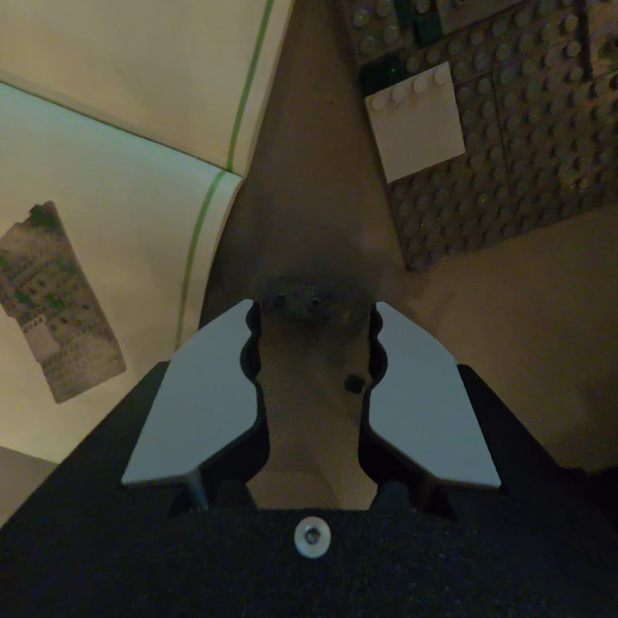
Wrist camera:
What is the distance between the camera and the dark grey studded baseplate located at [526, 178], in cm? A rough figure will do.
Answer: about 13 cm
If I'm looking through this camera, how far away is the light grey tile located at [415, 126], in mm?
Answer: about 125 mm
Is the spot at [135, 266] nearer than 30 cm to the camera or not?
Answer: yes
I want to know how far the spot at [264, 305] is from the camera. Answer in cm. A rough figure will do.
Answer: about 15 cm
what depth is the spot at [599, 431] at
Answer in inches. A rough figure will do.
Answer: about 6 in
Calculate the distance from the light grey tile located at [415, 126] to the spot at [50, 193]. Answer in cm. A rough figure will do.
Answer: about 15 cm
